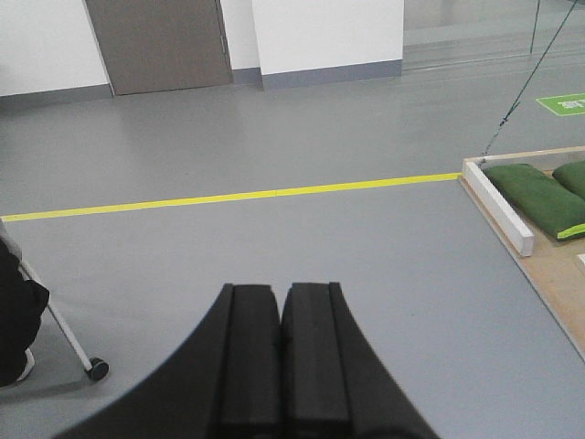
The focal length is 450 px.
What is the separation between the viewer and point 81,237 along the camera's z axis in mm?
1834

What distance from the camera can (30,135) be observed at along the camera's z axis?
9.670ft

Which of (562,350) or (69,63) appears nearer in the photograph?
(562,350)

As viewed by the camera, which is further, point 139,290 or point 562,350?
point 139,290

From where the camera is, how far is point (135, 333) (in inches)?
52.86

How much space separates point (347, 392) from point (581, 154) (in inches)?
79.81

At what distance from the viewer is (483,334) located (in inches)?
46.63

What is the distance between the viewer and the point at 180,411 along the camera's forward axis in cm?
8.2

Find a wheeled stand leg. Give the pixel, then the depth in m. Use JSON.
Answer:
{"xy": [74, 343], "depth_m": 1.218}

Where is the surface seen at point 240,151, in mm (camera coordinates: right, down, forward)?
(-208, -251, 2353)

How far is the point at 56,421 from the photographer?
1.123m

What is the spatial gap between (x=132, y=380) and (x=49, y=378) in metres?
0.239

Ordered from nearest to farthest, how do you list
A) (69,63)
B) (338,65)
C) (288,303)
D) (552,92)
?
(288,303) → (552,92) → (338,65) → (69,63)

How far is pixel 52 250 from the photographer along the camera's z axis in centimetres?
177.8

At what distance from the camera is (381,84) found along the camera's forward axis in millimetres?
2960

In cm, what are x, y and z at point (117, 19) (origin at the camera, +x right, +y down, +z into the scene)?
(-113.6, -125.3, 317.5)

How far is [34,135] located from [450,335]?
9.138ft

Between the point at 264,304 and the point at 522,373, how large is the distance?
46.34 inches
